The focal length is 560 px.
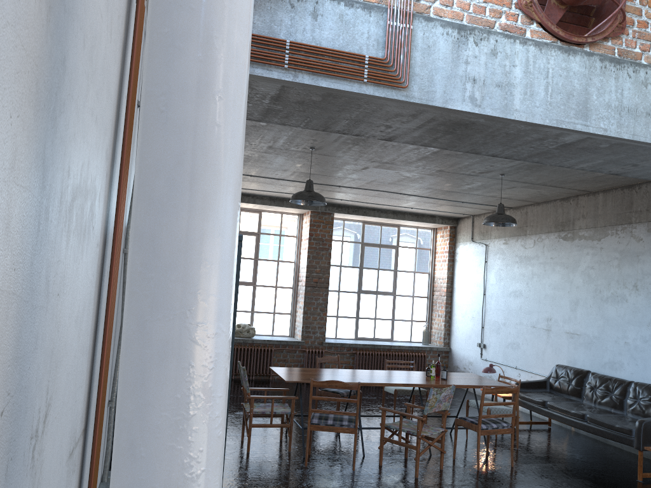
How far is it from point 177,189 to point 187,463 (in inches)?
13.9

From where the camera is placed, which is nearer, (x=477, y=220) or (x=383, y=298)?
(x=477, y=220)

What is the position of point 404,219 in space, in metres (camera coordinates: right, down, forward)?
(1.82, -0.57, 13.04)

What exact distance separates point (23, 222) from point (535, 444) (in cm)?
860

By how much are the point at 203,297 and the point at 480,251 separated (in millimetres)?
12144

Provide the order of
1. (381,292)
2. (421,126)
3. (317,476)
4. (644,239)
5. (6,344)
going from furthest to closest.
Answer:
(381,292) → (644,239) → (317,476) → (421,126) → (6,344)

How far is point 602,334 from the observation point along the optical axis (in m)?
8.76

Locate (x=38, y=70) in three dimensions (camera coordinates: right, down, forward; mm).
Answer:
(-385, -233, 757)

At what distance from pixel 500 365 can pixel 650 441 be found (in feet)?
14.9

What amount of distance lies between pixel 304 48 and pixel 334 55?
211 mm

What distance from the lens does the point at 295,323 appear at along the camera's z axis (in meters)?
13.0

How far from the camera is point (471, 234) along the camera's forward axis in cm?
1272

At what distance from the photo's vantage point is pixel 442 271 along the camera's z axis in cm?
1361

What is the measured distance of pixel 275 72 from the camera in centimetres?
384

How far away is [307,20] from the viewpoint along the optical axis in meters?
3.92

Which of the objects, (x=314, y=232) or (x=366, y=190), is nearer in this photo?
(x=366, y=190)

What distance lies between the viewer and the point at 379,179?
9.45m

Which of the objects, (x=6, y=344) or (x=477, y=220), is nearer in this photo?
(x=6, y=344)

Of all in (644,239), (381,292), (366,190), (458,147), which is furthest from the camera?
(381,292)

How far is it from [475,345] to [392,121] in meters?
8.64

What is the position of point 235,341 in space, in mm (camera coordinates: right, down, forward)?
(-1886, 2046, 11818)

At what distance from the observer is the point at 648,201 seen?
815 centimetres

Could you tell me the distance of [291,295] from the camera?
13.7m
